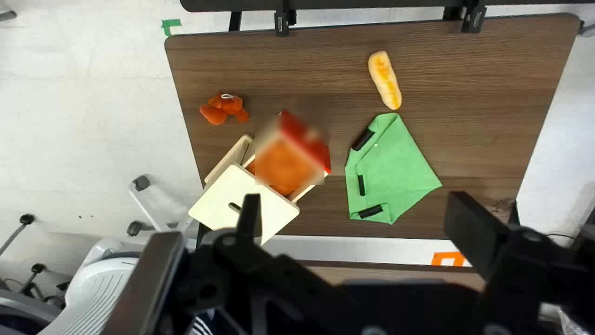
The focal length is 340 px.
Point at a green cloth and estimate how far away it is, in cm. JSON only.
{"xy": [389, 163], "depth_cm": 65.4}
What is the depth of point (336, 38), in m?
0.543
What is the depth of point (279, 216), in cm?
62.4
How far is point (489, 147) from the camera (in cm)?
61.3
